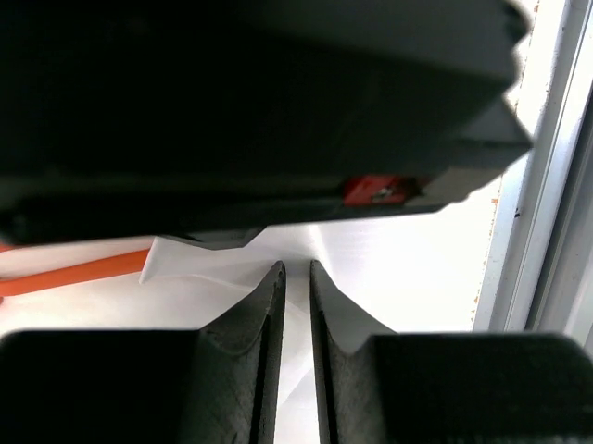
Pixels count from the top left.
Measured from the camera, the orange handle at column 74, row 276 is 16 cm away.
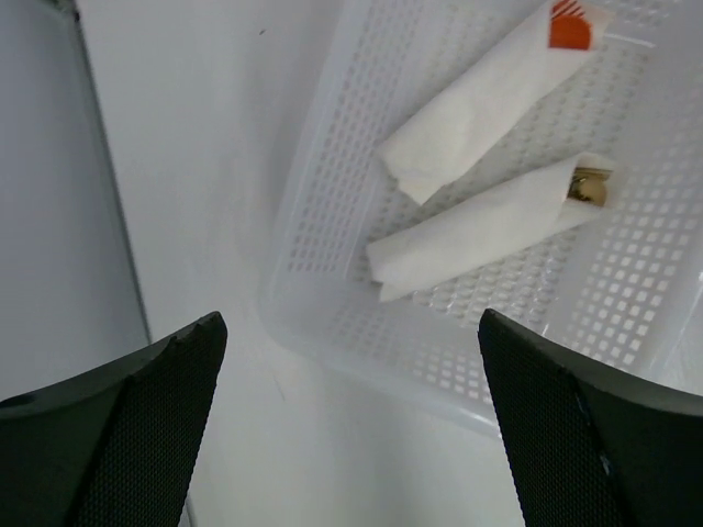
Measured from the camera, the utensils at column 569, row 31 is 32 cm away.
